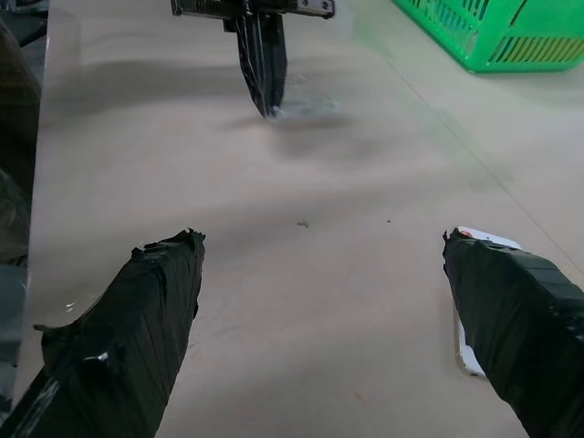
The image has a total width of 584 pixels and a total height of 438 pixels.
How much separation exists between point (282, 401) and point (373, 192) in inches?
6.71

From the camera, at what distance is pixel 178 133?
0.971 ft

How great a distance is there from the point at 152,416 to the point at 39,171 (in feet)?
0.84

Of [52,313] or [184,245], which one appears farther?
[52,313]

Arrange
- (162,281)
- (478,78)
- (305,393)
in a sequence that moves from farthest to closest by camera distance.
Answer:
(478,78)
(305,393)
(162,281)

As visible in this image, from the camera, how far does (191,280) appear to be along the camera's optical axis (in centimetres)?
9.0

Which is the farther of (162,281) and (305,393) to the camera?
(305,393)

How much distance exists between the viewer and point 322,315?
21.3 cm

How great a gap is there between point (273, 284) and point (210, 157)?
0.391ft

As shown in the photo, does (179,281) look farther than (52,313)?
No

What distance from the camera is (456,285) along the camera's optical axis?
0.09 metres

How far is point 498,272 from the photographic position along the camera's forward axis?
0.250 ft

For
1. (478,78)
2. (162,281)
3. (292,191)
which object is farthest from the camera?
(478,78)

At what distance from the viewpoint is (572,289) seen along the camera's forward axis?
0.07m

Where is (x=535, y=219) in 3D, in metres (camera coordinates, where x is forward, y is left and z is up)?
(0.292, -0.203, 0.000)

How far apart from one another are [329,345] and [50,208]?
0.20 meters

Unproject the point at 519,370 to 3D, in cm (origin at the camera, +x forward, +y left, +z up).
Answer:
(6.9, -4.5, -2.9)

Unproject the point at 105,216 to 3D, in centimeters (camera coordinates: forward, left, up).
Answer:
(24.1, 12.2, 0.2)

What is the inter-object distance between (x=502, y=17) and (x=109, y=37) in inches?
16.94

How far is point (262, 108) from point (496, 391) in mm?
255

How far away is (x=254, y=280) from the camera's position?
0.22 metres

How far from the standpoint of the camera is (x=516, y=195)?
0.31m

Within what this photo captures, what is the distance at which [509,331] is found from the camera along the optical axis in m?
0.07
